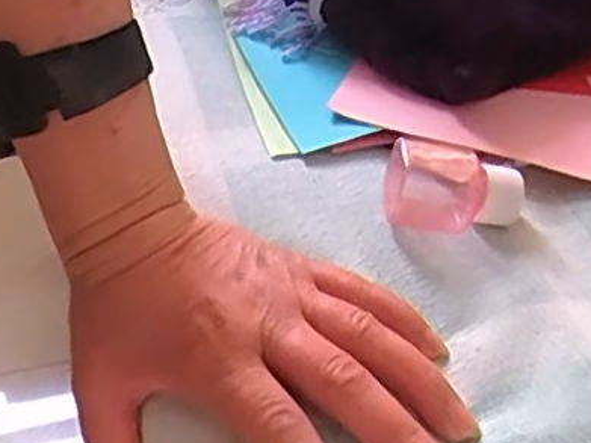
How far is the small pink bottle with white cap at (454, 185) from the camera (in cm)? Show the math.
Endpoints: (384, 178), (523, 206)
Real size: about 6.1 cm
Size in the image = sqrt((523 - 384)^2 + (206 - 178)^2) = 142 px
Focal length: about 900 px
Depth = focal length * real size / size in the image = 900 * 6.1 / 142 = 38.7 cm
